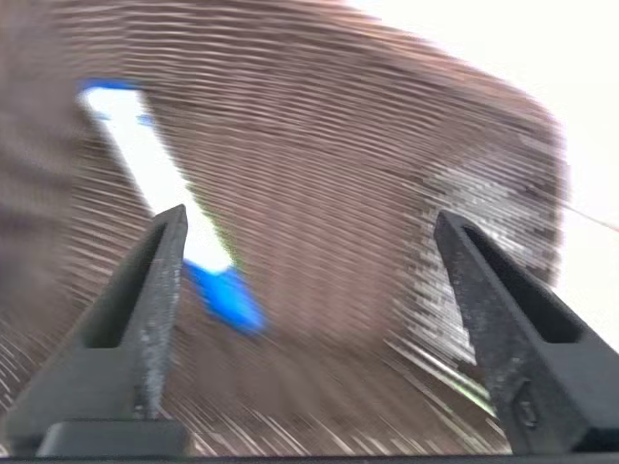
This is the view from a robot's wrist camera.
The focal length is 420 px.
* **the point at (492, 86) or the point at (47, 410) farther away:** The point at (492, 86).
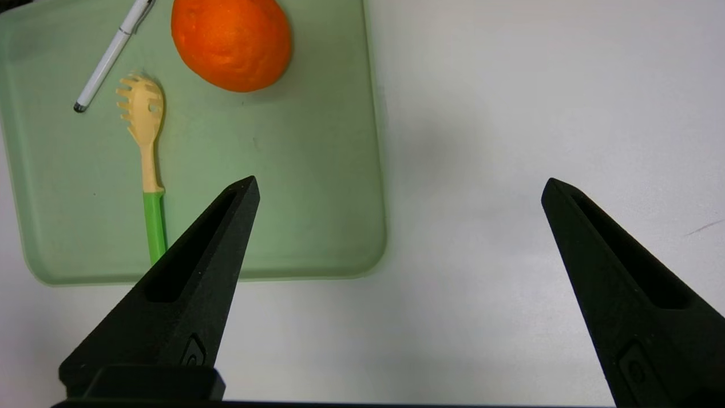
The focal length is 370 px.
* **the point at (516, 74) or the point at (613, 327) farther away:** The point at (516, 74).
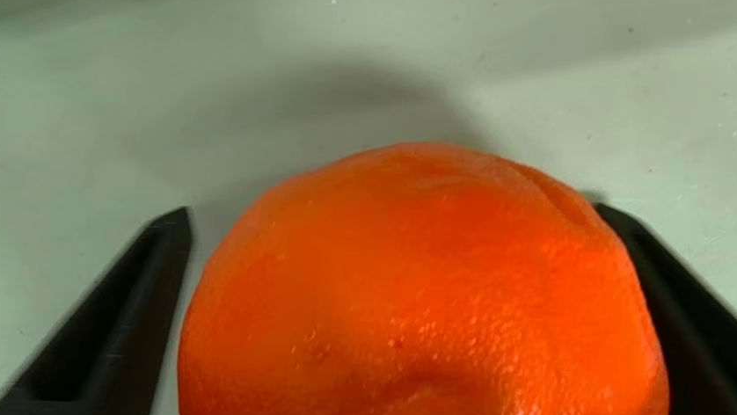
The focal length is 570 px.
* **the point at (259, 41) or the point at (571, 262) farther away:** The point at (259, 41).
